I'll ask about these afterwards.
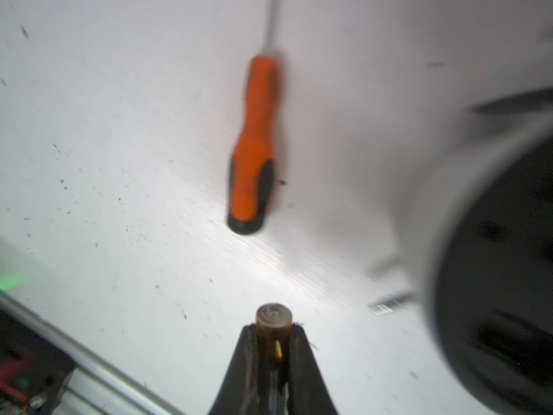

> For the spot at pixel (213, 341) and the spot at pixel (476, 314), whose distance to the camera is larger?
That's the spot at pixel (213, 341).
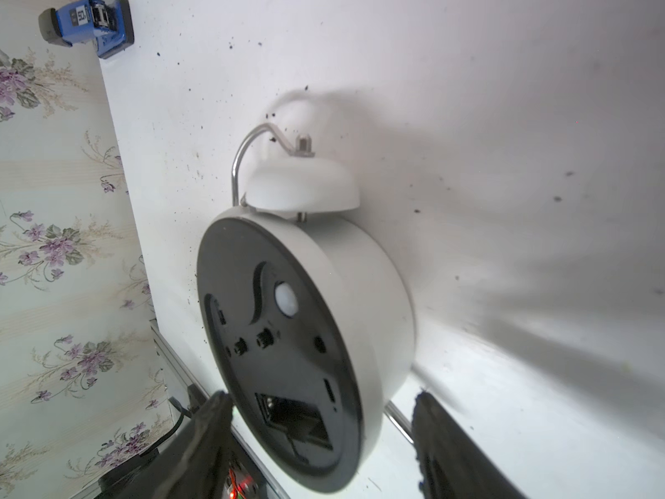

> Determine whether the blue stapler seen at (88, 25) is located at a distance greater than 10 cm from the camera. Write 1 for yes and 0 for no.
1
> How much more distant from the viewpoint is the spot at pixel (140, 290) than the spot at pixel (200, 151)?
Roughly 30.9 cm farther from the camera.
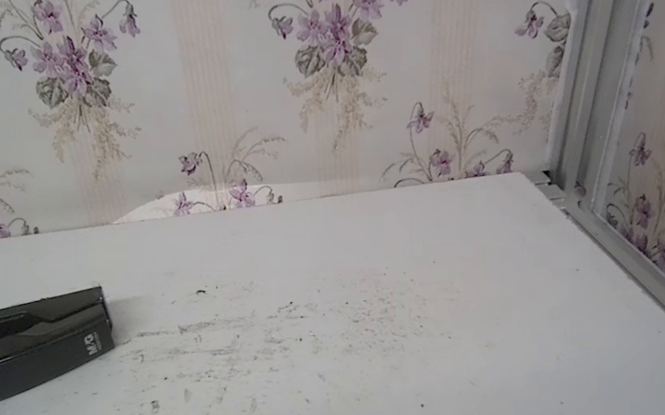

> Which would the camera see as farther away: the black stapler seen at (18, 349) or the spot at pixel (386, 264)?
The spot at pixel (386, 264) is further away.
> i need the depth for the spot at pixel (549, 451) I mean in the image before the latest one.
The camera is 10.5 cm from the spot at pixel (549, 451).
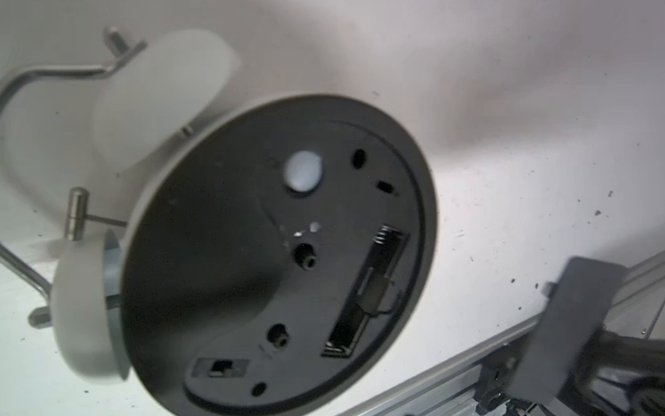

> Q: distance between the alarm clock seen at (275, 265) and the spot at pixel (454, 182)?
15.2 cm or so.
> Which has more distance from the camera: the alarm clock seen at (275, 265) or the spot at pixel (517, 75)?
The spot at pixel (517, 75) sits farther back.
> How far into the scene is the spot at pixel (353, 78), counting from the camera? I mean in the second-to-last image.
Estimated at 52.0 cm.
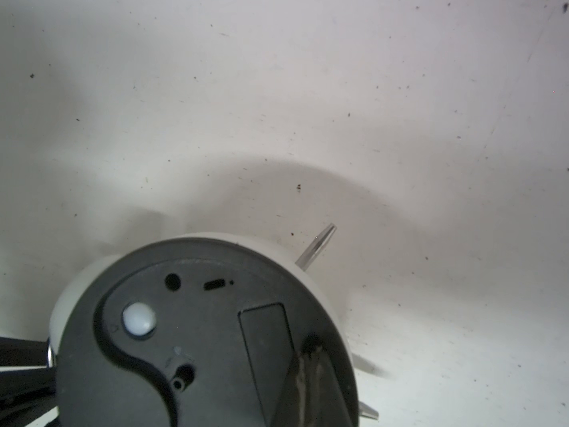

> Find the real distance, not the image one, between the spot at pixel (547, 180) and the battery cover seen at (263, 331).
They're about 13.4 cm apart.
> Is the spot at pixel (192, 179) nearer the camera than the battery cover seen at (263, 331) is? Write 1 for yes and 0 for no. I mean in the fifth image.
0
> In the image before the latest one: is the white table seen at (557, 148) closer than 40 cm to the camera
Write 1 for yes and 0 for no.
1
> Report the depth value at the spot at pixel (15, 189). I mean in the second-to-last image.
Its depth is about 10.8 cm.
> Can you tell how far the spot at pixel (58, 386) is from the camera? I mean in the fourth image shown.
That's 13.3 cm.
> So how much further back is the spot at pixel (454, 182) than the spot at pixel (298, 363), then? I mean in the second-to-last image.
About 9.5 cm further away.
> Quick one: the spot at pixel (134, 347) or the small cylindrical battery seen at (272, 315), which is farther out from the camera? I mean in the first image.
Looks like the spot at pixel (134, 347).
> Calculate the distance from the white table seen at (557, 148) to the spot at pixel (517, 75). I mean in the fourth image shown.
Approximately 8.1 cm.
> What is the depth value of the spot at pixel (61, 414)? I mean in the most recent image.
Estimated at 9.6 cm.
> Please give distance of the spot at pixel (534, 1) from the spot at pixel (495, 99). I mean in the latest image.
Just about 3.8 cm.
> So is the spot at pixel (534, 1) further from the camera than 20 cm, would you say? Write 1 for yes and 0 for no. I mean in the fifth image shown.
0
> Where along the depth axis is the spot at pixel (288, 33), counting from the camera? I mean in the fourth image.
Roughly 14.3 cm from the viewpoint.
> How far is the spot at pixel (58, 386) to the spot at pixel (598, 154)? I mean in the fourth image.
39.5 cm
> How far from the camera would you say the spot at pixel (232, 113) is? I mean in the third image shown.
About 51.2 cm from the camera.
